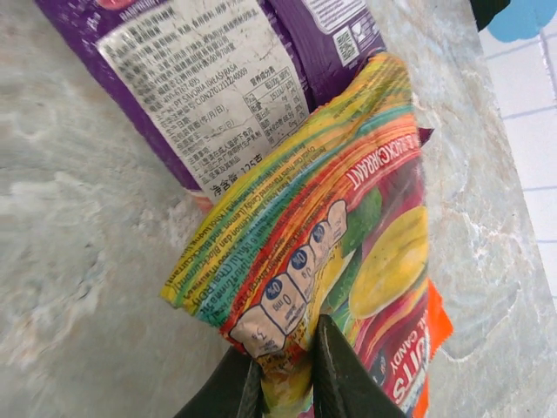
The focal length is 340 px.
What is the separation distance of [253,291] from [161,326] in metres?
0.052

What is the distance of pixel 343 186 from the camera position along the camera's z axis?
0.093 meters

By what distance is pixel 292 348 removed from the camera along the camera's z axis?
7.9 centimetres

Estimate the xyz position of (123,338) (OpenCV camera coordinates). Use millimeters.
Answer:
(-48, 39, 101)

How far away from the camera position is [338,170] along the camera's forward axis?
0.095 meters

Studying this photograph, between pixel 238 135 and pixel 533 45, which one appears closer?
pixel 238 135

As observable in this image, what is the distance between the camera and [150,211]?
11.0cm

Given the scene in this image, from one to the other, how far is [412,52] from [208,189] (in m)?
0.189

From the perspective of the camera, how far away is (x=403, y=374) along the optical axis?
13.0cm

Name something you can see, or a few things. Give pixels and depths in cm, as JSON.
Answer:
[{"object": "multicoloured fruit-candy packet", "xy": [323, 235], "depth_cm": 8.6}, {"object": "purple packet", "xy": [217, 79], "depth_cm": 10.0}]

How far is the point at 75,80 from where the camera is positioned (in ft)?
0.329

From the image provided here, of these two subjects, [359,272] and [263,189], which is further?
[359,272]

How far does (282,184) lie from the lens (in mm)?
85

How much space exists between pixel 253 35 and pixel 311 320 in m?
0.085

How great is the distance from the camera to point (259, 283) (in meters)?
0.074

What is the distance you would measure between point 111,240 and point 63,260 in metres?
0.013

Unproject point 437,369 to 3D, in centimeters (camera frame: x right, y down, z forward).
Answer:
(9.4, 9.6, 20.3)

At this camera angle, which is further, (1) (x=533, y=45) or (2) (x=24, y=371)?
(1) (x=533, y=45)
